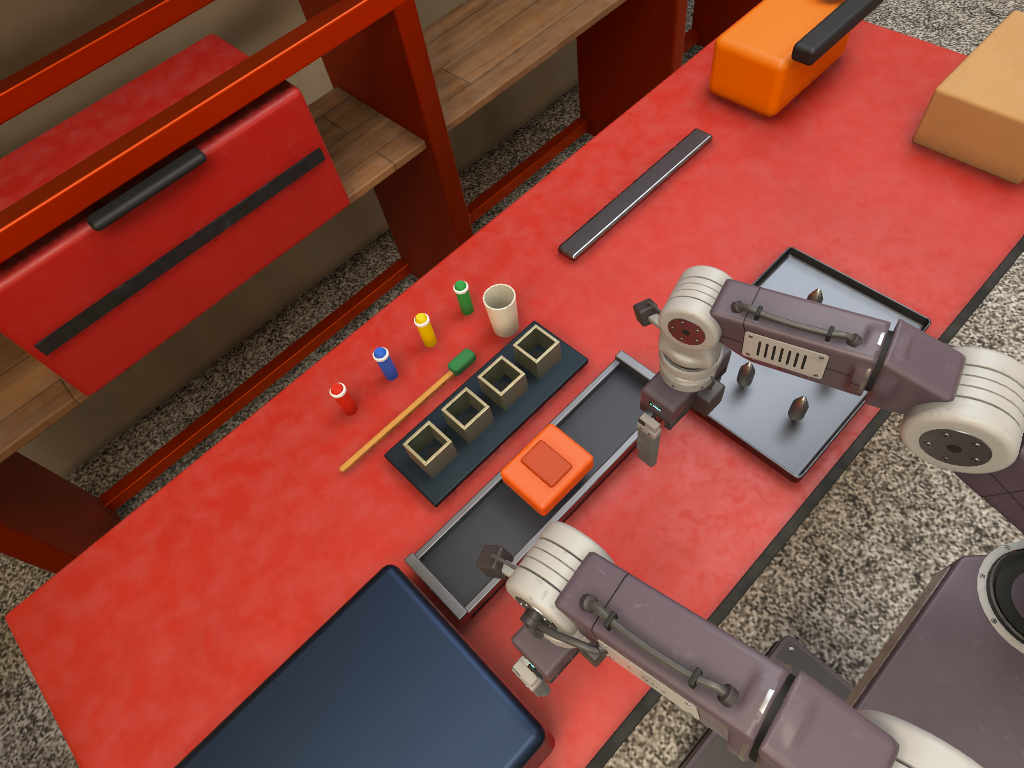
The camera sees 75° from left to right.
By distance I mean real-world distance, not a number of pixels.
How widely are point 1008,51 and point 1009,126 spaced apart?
20.2 centimetres

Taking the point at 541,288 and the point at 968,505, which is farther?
the point at 968,505

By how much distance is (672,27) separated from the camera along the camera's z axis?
2152mm

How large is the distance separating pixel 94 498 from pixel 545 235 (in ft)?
5.528

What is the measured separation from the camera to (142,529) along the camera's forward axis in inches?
45.84

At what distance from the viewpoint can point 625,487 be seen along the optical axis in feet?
3.575

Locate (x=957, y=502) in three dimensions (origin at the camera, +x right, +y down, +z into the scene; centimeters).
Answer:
(123.8, 32.9, 184.8)

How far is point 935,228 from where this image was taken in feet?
4.198

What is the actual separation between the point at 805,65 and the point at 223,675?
162.3 cm

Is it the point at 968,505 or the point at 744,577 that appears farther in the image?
the point at 968,505

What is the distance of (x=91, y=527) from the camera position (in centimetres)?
186.8

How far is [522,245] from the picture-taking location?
1.394 m

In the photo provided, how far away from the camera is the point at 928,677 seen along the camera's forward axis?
0.759 meters

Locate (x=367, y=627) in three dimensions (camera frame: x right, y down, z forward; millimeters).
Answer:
(-184, 311, 848)

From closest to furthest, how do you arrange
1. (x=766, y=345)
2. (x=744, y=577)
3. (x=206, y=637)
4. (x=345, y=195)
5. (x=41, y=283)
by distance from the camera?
(x=766, y=345)
(x=744, y=577)
(x=206, y=637)
(x=41, y=283)
(x=345, y=195)

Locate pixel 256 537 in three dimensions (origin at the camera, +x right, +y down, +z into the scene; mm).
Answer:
(-434, 261, 1128)

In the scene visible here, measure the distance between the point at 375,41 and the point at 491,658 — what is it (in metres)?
1.350

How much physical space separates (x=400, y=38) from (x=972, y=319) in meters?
1.934

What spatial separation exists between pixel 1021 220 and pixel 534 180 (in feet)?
5.864

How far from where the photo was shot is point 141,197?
3.953 feet

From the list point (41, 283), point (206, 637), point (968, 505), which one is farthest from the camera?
point (968, 505)

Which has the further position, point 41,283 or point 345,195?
point 345,195

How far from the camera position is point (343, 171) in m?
1.676
